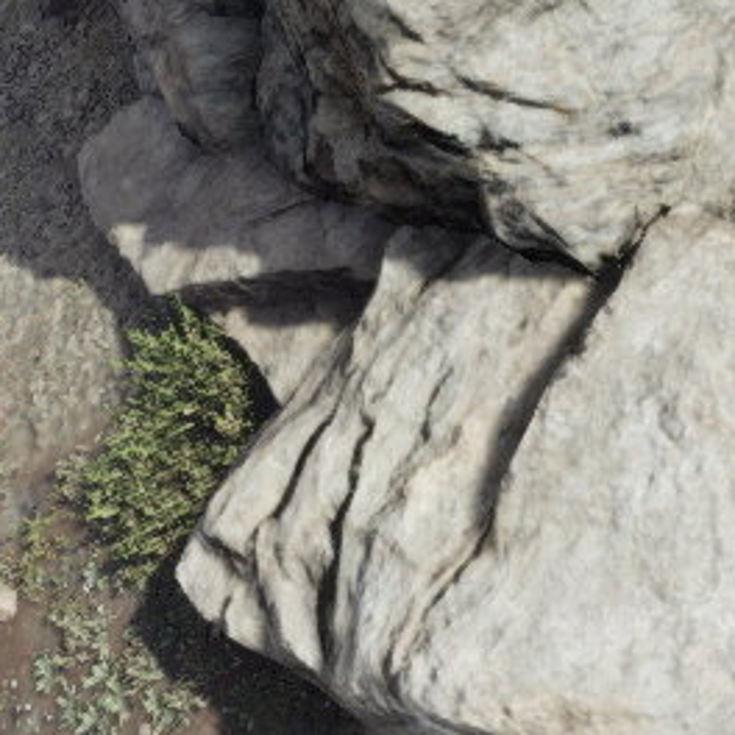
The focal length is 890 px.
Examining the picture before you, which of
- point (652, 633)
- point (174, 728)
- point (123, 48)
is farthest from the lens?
point (123, 48)

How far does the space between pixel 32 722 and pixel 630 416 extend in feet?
20.7

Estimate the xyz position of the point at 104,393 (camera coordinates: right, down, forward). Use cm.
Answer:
(-252, 22, 905)

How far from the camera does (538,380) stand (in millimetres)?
4743

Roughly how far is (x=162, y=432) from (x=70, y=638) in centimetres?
195

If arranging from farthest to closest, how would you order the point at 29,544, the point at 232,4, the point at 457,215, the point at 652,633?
the point at 29,544 > the point at 232,4 > the point at 457,215 > the point at 652,633

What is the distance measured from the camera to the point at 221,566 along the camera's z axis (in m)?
5.99

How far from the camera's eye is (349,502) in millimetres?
5177

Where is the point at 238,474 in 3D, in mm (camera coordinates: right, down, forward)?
(-816, 681, 6002)

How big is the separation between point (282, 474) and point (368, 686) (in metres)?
1.59

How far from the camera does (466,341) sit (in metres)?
5.11

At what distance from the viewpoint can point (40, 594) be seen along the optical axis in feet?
28.2

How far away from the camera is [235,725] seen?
6915mm

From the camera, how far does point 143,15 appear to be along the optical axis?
8436 millimetres

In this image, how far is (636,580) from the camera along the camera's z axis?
3933mm

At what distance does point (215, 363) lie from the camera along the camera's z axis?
7167 mm

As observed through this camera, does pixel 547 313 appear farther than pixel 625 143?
Yes

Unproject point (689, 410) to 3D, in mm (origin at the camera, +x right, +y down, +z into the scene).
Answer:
(1497, 192, 4006)

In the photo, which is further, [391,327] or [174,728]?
[174,728]

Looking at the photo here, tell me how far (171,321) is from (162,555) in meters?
2.02

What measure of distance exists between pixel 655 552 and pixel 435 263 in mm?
2429

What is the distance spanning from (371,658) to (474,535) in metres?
0.77

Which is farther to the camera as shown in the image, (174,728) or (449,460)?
(174,728)
